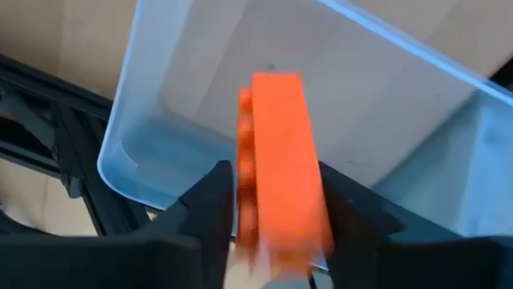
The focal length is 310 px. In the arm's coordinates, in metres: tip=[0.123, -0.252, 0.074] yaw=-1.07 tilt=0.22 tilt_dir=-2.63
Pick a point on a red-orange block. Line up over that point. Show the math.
Red-orange block: at (282, 153)
Where the gripper would land: (266, 175)
Error right in the image ≈ 0.003 m
Error up in the image ≈ 0.020 m
Image right, in the arm's axes = (cos(yaw), sin(yaw)) = (cos(-1.07), sin(-1.07)) = (0.480, -0.877)
Image up, in the arm's axes = (-sin(yaw), cos(yaw)) = (0.877, 0.480)
Move = error right * image right + error up * image up = 0.003 * (0.480, -0.877) + 0.020 * (0.877, 0.480) = (0.019, 0.007) m
Target = tip + move = (0.123, -0.252) + (0.019, 0.007) = (0.142, -0.245) m
Distance to move = sqrt(0.019^2 + 0.007^2) = 0.02025 m
Lined up before moving (within 0.02 m)? 0.02025 >= 0.02, so no
